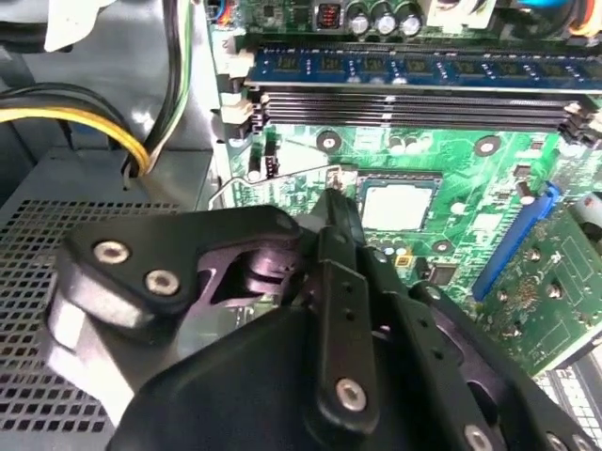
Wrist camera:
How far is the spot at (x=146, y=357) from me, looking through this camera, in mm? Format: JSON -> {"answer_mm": 66}
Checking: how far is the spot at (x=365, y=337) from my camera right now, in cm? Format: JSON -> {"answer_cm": 7.6}
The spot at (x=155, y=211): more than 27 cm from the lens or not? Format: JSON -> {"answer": false}
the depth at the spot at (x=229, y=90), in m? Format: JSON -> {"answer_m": 0.136}
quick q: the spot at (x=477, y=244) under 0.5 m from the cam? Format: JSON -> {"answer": true}
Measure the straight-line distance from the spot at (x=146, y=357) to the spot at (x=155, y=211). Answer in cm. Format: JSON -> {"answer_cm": 10.5}
